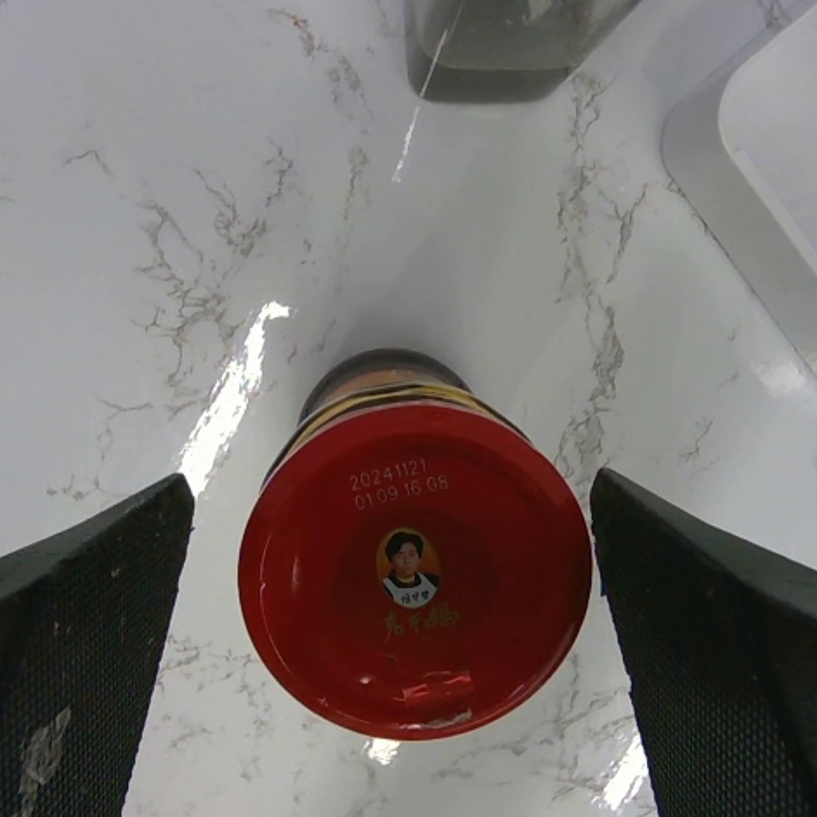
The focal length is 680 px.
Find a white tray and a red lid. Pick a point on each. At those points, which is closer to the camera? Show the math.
White tray: at (769, 148), depth ≈ 24.5 cm
Red lid: at (417, 644), depth ≈ 12.5 cm
Depths: 12.5 < 24.5
Closer: red lid
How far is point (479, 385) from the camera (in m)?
0.26
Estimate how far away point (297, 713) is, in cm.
27.4
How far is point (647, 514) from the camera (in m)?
0.12
